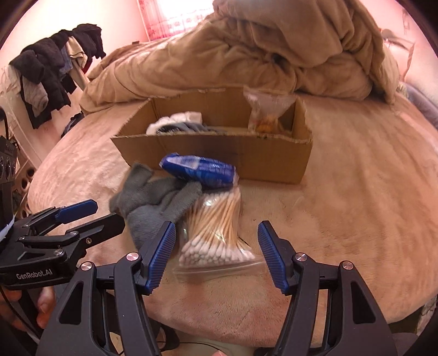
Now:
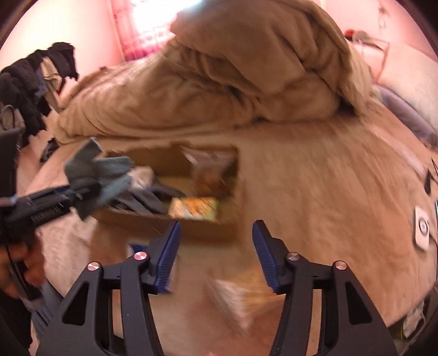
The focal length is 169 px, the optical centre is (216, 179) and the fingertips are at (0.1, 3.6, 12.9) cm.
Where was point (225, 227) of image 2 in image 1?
[300, 149]
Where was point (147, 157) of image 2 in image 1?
[198, 102]
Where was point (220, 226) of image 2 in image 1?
[296, 145]
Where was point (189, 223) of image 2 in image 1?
[255, 143]
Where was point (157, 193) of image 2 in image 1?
[210, 129]
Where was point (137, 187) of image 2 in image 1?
[187, 122]
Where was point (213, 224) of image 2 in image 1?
[286, 143]
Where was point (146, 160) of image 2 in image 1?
[196, 106]
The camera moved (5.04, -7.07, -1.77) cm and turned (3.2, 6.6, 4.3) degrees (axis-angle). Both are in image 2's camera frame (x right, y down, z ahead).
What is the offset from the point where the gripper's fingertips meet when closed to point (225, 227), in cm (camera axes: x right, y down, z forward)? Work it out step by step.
In image 1: (300, 149)
Lens distortion: large, but it has little effect on this depth
Without the rotation = (300, 149) rotated by (-3.2, -6.6, -4.3) degrees = (274, 155)
Shift in y = 155 - 227 = -72 px
Pixels from centre = 155 - 179 = -24 px
Depth = (focal length * move down - pixels from centre * move ahead) / shift = (169 * (-7.07) - (-24) * (-1.77)) / (-72) = (-1194.83 - 42.48) / (-72) = -1237.31 / (-72) = 17.2 cm
Right of the camera = (x - centre x) * depth / focal length = (225 - 216) * 17.2 / 169 = 0.9 cm
Down from the camera = (y - centre y) * depth / focal length = (227 - 179) * 17.2 / 169 = 4.9 cm
From the fingertips = (right, down, depth) - fingertips = (0.9, 4.9, 17.2) - (0.1, 3.6, 12.9) = (0.8, 1.3, 4.3) cm
Would the fingertips close on that exact spot? no
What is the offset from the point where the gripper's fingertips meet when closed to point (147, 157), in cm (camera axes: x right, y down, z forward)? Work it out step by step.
In image 1: (198, 102)
Lens distortion: too large to triangulate
Depth ≈ 27.7 cm
Right of the camera ≈ -12.0 cm
Down from the camera ≈ -3.9 cm
From the fingertips = (right, down, depth) - fingertips = (-12.0, -3.9, 27.7) - (0.1, 3.6, 12.9) = (-12.1, -7.5, 14.8) cm
Would the fingertips close on that exact spot? no
